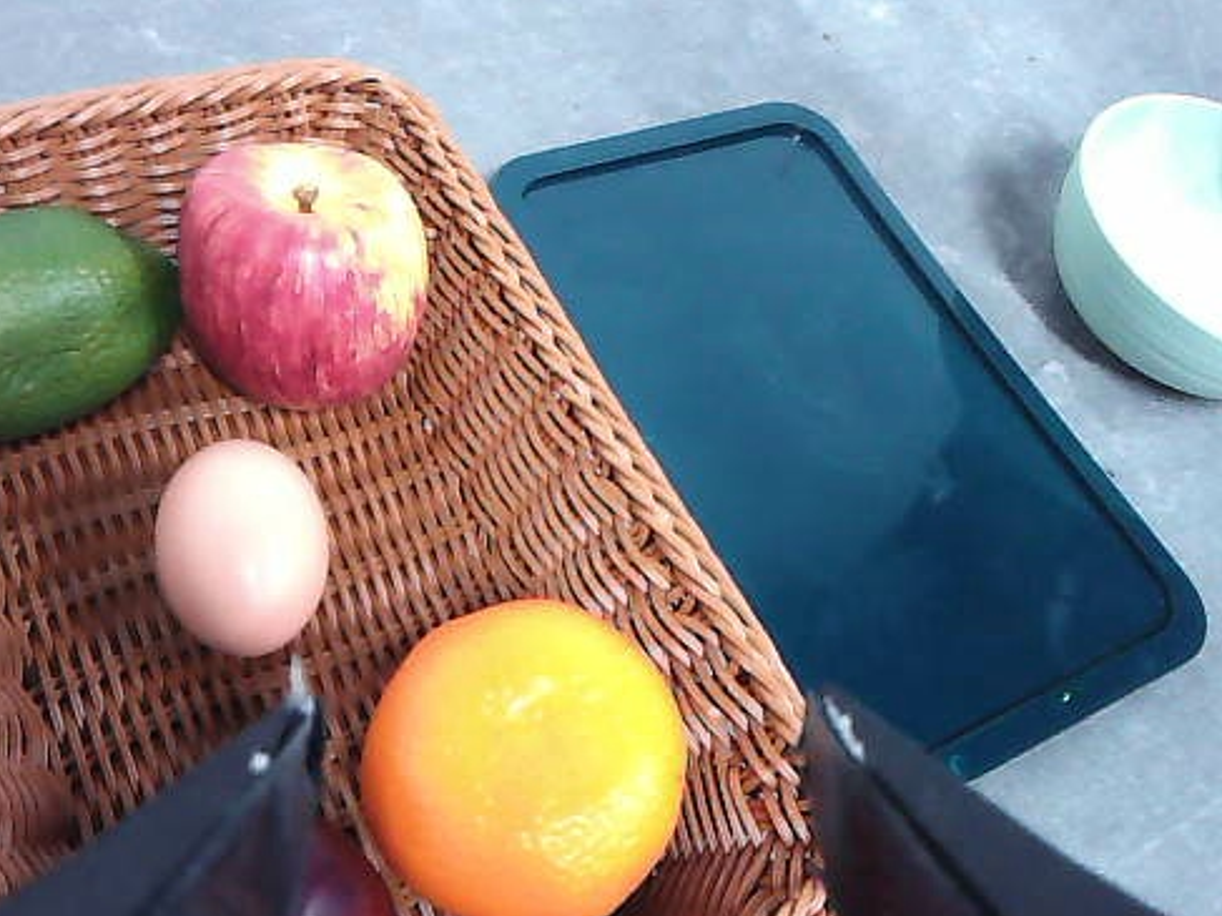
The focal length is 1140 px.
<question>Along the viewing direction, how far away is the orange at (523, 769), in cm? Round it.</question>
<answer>The orange at (523, 769) sits about 25 centimeters away.</answer>
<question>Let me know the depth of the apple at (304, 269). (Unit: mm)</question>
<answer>Around 302 millimeters.</answer>
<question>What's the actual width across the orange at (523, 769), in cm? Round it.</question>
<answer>Just about 7 centimeters.</answer>
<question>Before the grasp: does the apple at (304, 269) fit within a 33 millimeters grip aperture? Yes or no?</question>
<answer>No.</answer>
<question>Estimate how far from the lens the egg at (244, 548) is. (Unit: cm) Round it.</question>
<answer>Looks like 29 centimeters.</answer>
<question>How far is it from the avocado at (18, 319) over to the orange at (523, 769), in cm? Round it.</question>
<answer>Close to 17 centimeters.</answer>
